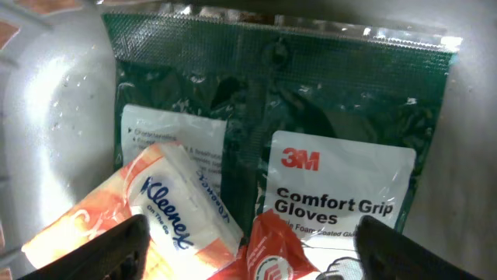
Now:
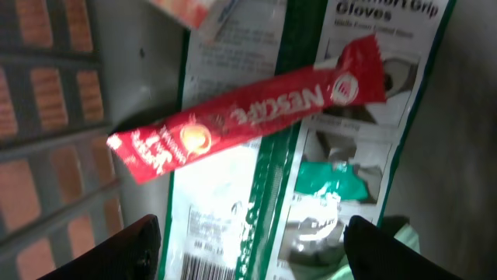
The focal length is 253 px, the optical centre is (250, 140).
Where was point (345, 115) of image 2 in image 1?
out of view
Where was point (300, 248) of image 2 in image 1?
out of view
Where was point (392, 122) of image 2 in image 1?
out of view
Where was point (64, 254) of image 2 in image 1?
out of view
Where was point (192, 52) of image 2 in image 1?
hidden
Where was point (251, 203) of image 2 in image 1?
out of view
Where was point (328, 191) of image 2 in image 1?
out of view
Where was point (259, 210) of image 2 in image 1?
out of view
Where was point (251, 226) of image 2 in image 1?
out of view
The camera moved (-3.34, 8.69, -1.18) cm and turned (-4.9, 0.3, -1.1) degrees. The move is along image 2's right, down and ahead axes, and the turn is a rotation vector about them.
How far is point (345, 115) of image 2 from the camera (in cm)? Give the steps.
In image 1: out of view, so can't triangulate
Estimated depth: about 13.7 cm
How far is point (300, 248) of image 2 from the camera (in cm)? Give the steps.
In image 1: out of view, so can't triangulate
Estimated depth: about 15.8 cm
